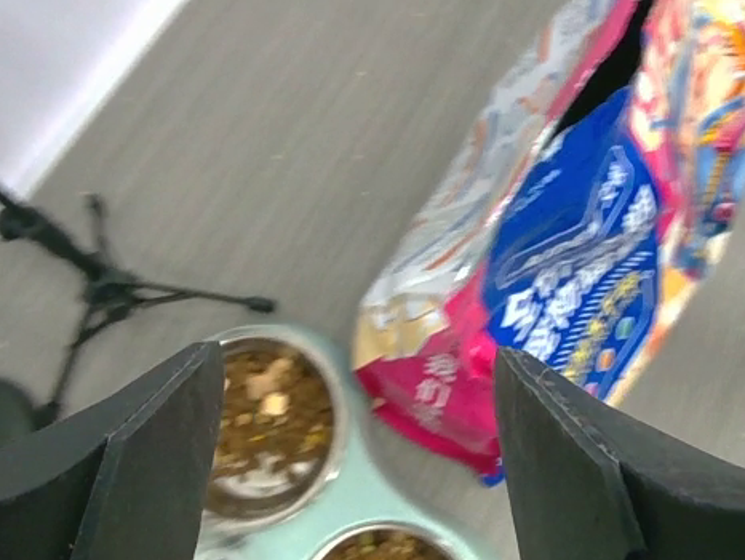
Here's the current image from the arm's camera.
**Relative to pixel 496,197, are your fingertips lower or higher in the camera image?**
lower

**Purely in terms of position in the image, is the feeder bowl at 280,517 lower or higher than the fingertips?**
lower

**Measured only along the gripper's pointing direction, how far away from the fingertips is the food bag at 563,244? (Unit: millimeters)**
approx. 89 mm

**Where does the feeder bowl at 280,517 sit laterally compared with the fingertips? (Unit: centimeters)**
5.1 cm left

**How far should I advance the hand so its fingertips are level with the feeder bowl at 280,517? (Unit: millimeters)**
approx. 77 mm

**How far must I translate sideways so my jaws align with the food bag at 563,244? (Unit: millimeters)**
76 mm right

